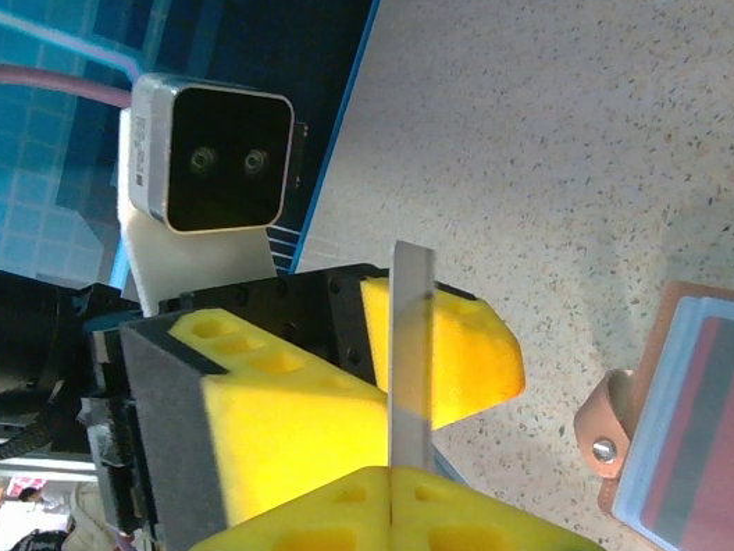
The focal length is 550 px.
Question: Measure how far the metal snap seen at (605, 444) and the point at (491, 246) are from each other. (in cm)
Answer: 15.9 cm.

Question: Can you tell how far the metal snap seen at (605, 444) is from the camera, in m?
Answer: 0.223 m.

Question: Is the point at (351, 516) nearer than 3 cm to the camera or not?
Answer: No.

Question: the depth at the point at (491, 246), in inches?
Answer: 13.9 in.

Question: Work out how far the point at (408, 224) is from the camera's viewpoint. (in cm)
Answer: 46.7 cm.

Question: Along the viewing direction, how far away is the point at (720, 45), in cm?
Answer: 23.6 cm.

